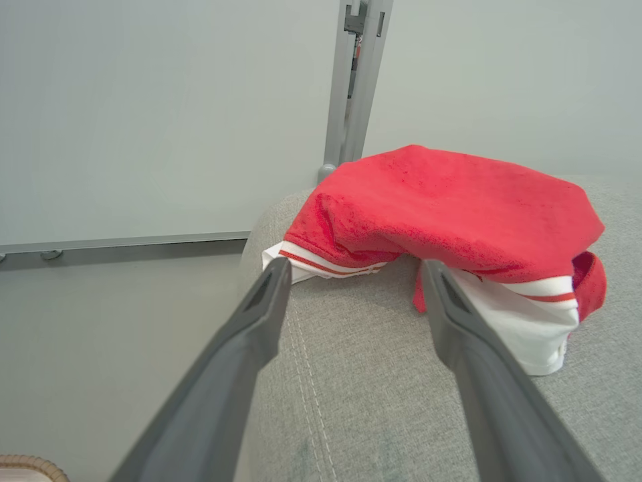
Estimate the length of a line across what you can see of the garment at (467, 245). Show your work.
Physical size ≈ 20.9 cm
Edge pixels: (317, 187), (603, 299)
Apparent size = √((603 − 317)² + (299 − 187)²) = 307 px
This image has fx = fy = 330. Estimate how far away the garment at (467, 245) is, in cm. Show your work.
Depth = focal length × physical size / apparent size = 330 × 20.9 / 307 = 22.5 cm
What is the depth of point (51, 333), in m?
0.548
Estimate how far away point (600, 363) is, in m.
0.209
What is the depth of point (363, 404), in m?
0.196
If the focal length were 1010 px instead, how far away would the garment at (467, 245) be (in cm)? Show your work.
Depth = focal length × physical size / apparent size = 1010 × 20.9 / 307 = 68.8 cm
